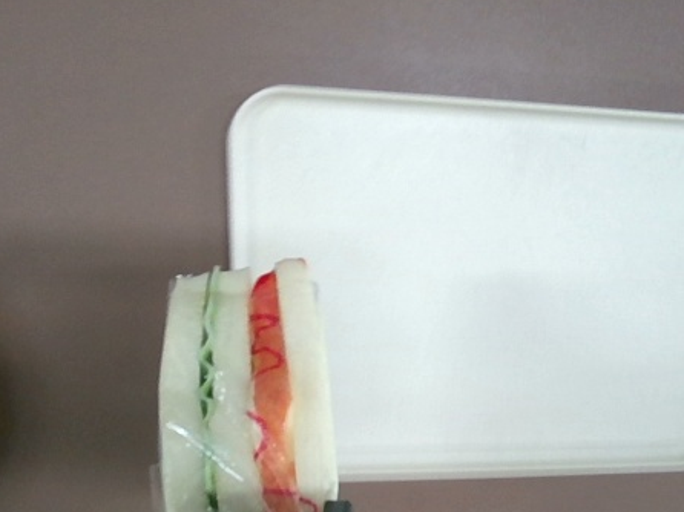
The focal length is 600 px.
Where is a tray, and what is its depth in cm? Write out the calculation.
Pixel: (543, 281)
Edge pixels: (483, 476), (510, 103)
Size in the image = sqrt((510 - 483)^2 + (476 - 103)^2) = 374 px
Actual size: about 27.2 cm
Distance from the camera = focal length * actual size / size in the image = 600 * 27.2 / 374 = 43.6 cm
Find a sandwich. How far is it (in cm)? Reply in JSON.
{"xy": [249, 420], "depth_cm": 15.1}
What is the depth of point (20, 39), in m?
0.344
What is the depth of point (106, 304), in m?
0.392
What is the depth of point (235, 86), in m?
0.366
